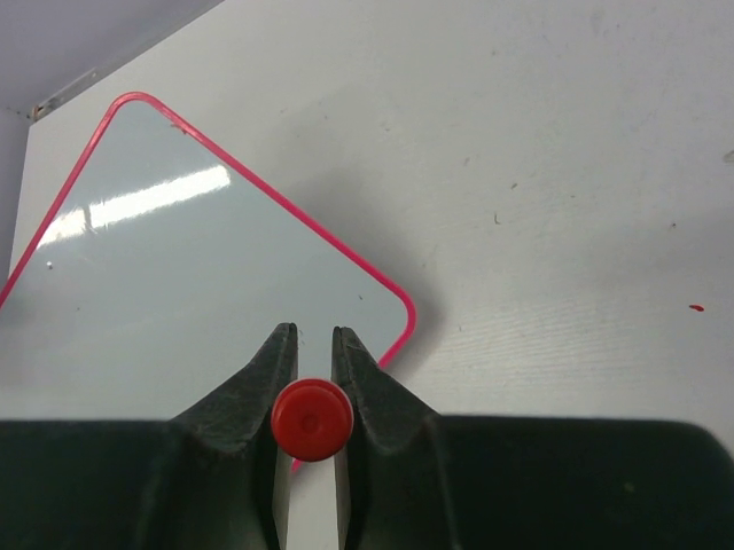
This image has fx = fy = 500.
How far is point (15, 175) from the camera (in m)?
0.902
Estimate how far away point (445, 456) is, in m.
0.032
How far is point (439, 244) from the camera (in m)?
0.396
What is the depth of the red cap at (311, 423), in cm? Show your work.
Physical size ≈ 1.3 cm
Edges: (311, 378), (311, 461)
Size in the image = 461 - 378 = 83 px
Distance from the camera = focal length × physical size / size in the image = 500 × 1.3 / 83 = 7.8 cm
